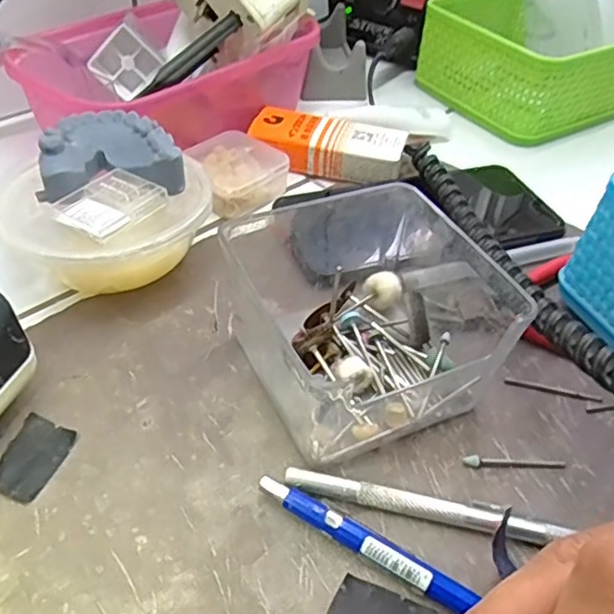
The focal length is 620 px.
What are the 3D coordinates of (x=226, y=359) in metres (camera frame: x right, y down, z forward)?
(-0.037, 0.024, 0.282)

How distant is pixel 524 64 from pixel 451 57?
0.218 ft

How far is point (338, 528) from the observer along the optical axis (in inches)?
8.61

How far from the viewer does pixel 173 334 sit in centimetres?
29.2

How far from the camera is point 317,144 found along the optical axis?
0.39 metres

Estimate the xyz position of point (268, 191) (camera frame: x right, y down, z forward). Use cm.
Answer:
(-2.4, -7.1, 38.0)

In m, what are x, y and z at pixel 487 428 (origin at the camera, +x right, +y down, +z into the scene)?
(0.077, 0.052, 0.265)

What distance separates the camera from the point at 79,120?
317 millimetres

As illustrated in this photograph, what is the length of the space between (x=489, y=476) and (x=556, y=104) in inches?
11.67

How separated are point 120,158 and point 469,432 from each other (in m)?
0.21

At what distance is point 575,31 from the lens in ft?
1.58

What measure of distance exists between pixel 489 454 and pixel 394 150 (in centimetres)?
20.7

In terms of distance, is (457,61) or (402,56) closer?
(457,61)

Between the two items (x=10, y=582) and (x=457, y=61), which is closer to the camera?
(x=10, y=582)

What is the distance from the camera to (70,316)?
0.29m

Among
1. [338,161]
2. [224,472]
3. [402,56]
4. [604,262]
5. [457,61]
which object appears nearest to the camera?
[224,472]

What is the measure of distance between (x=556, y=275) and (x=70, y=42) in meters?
0.33

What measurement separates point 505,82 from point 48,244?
328 millimetres

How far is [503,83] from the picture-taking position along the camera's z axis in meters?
0.44

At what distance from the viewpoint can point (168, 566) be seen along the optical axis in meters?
0.21

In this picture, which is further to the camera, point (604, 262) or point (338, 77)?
point (338, 77)

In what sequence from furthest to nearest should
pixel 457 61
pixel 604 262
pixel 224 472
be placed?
pixel 457 61 > pixel 604 262 > pixel 224 472

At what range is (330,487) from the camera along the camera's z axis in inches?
9.16
